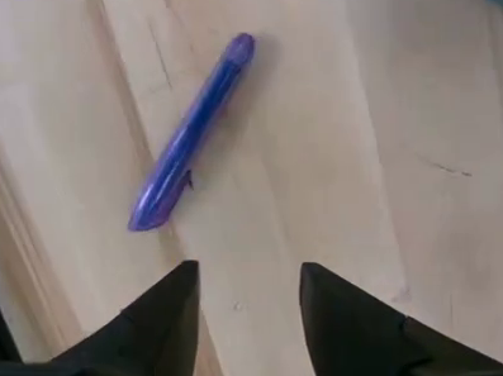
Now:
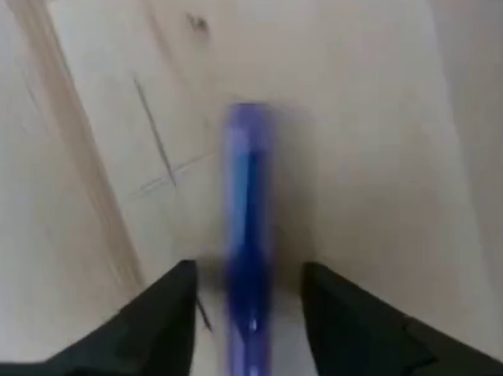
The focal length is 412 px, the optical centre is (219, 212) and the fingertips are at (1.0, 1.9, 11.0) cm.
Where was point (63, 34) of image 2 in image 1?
out of view
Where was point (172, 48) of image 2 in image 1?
out of view
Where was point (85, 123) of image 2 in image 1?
[116, 47]
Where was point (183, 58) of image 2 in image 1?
[178, 4]
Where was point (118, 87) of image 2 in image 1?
[136, 24]
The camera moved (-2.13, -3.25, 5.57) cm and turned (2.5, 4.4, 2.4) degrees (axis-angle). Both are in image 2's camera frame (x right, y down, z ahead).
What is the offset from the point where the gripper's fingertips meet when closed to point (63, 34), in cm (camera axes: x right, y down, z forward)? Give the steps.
Same point in image 1: out of view, so can't triangulate
Estimated depth ≈ 9.4 cm
Right of the camera = (x - centre x) × depth / focal length = (63 - 219) × 9.4 / 412 = -3.6 cm
Down from the camera = (y - centre y) × depth / focal length = (34 - 212) × 9.4 / 412 = -4.1 cm
From the fingertips = (right, down, depth) - fingertips = (-3.6, -4.1, 9.4) - (1.0, 1.9, 11.0) = (-4.6, -6.0, -1.6) cm
Would closing now pinch that exact spot? no
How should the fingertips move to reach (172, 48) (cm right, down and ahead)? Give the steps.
Same point in image 1: out of view, so can't triangulate
Estimated depth ≈ 9.4 cm
Right of the camera = (x - centre x) × depth / focal length = (172 - 219) × 9.4 / 412 = -1.1 cm
Down from the camera = (y - centre y) × depth / focal length = (48 - 212) × 9.4 / 412 = -3.7 cm
From the fingertips = (right, down, depth) - fingertips = (-1.1, -3.7, 9.4) - (1.0, 1.9, 11.0) = (-2.1, -5.6, -1.6) cm
Would closing now pinch that exact spot? no
